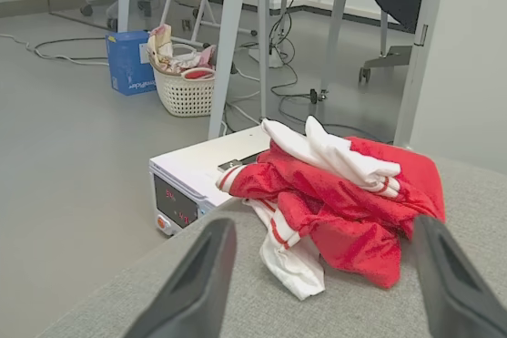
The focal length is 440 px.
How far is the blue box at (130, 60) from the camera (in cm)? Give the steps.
Physical size ≈ 20.8 cm
Opposite edges: (126, 31), (135, 94)
Size in pixels = √((135 − 126)² + (94 − 31)²) = 64 px
Distance from the camera = focal length × physical size ÷ size in pixels = 440 × 20.8 ÷ 64 = 143.0 cm
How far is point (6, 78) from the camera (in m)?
1.65
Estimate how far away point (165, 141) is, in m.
1.30
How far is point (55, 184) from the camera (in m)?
1.07
